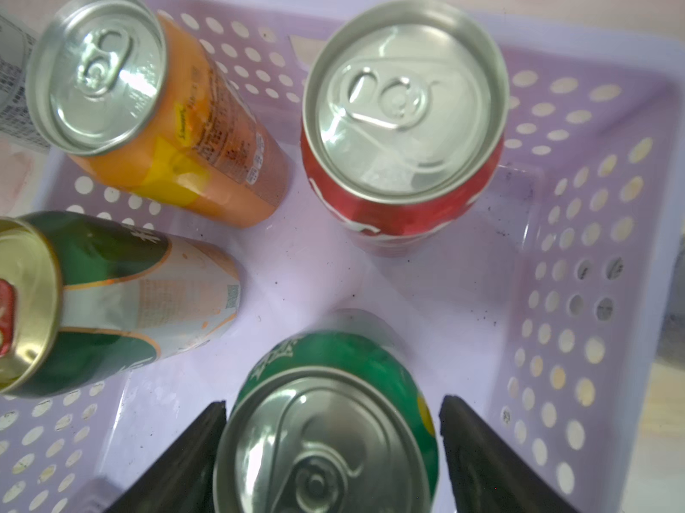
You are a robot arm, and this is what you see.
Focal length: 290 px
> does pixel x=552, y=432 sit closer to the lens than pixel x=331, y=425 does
no
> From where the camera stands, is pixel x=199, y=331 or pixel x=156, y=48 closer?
Pixel x=156, y=48.
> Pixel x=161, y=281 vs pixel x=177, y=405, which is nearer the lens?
pixel x=161, y=281
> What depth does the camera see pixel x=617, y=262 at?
That's 11.3 cm.
